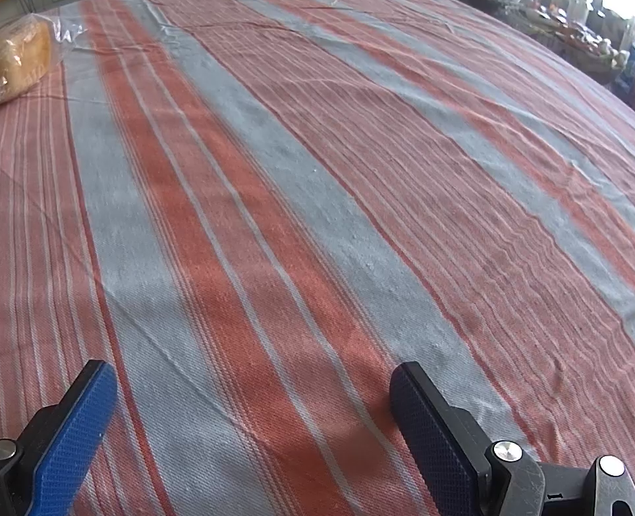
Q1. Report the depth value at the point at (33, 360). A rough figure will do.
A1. Approximately 0.11m.

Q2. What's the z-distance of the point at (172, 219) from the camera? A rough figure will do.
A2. About 0.16m.

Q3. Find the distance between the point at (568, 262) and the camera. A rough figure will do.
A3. 0.17m or so.

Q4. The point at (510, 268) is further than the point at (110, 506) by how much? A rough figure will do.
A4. Approximately 0.07m.

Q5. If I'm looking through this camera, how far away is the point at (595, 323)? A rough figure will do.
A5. The point at (595, 323) sits about 0.15m away.

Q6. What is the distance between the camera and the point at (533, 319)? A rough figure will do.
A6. Maybe 0.15m.

